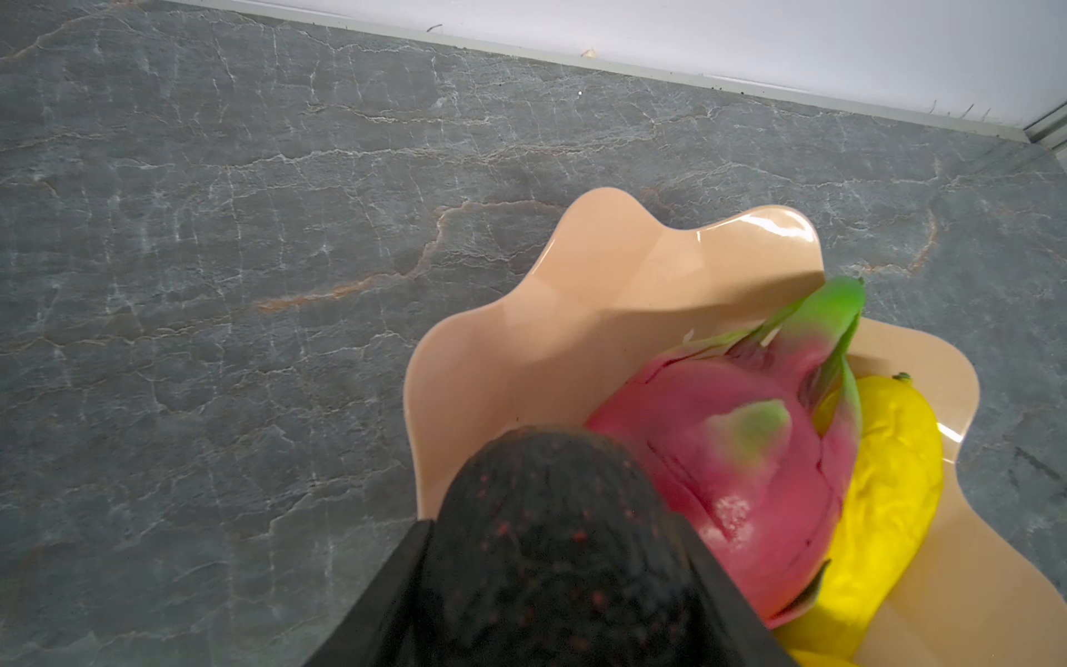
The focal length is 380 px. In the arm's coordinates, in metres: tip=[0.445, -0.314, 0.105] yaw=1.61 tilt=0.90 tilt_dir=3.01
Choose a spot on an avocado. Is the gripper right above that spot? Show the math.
Avocado: at (557, 577)
Where the gripper would land: (535, 545)
Gap right in the picture ≈ -0.004 m
Gap up in the picture ≈ -0.002 m
Picture right, in the arm's axes = (cos(yaw), sin(yaw)) = (cos(1.61), sin(1.61)) = (-0.039, 0.999)
Picture up, in the arm's axes = (-sin(yaw), cos(yaw)) = (-0.999, -0.039)
Move = gap right · picture right + gap up · picture up = -0.004 · (-0.039, 0.999) + (-0.002) · (-0.999, -0.039) = (0.002, -0.004) m
Goal = tip + move = (0.445, -0.314) + (0.002, -0.004) = (0.447, -0.318) m
Length of the move = √(0.002² + (-0.004)²) = 0.004 m
Lined up (within 0.02 m)? 0.004 < 0.02, so yes
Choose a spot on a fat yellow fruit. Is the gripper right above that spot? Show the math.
Fat yellow fruit: at (898, 478)
Where the gripper would land: (535, 545)
Gap right in the picture ≈ 0.141 m
Gap up in the picture ≈ 0.016 m
Picture right, in the arm's axes = (cos(yaw), sin(yaw)) = (cos(1.61), sin(1.61)) = (-0.039, 0.999)
Picture up, in the arm's axes = (-sin(yaw), cos(yaw)) = (-0.999, -0.039)
Move = gap right · picture right + gap up · picture up = 0.141 · (-0.039, 0.999) + 0.016 · (-0.999, -0.039) = (-0.021, 0.140) m
Goal = tip + move = (0.445, -0.314) + (-0.021, 0.140) = (0.424, -0.174) m
Length of the move = √((-0.021)² + 0.140²) = 0.142 m
Lined up (within 0.02 m)? 0.142 ≥ 0.02, so no
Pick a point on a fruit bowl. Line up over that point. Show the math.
Fruit bowl: at (628, 288)
Where the gripper would land: (535, 545)
Gap right in the picture ≈ 0.057 m
Gap up in the picture ≈ 0.101 m
Picture right, in the arm's axes = (cos(yaw), sin(yaw)) = (cos(1.61), sin(1.61)) = (-0.039, 0.999)
Picture up, in the arm's axes = (-sin(yaw), cos(yaw)) = (-0.999, -0.039)
Move = gap right · picture right + gap up · picture up = 0.057 · (-0.039, 0.999) + 0.101 · (-0.999, -0.039) = (-0.103, 0.053) m
Goal = tip + move = (0.445, -0.314) + (-0.103, 0.053) = (0.342, -0.261) m
Length of the move = √((-0.103)² + 0.053²) = 0.116 m
Already lined up (within 0.02 m)? 0.116 ≥ 0.02, so no
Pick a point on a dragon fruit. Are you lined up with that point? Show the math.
Dragon fruit: at (709, 415)
Where the gripper would land: (535, 545)
Gap right in the picture ≈ 0.055 m
Gap up in the picture ≈ 0.033 m
Picture right, in the arm's axes = (cos(yaw), sin(yaw)) = (cos(1.61), sin(1.61)) = (-0.039, 0.999)
Picture up, in the arm's axes = (-sin(yaw), cos(yaw)) = (-0.999, -0.039)
Move = gap right · picture right + gap up · picture up = 0.055 · (-0.039, 0.999) + 0.033 · (-0.999, -0.039) = (-0.035, 0.054) m
Goal = tip + move = (0.445, -0.314) + (-0.035, 0.054) = (0.410, -0.260) m
Length of the move = √((-0.035)² + 0.054²) = 0.064 m
Lined up (within 0.02 m)? 0.064 ≥ 0.02, so no
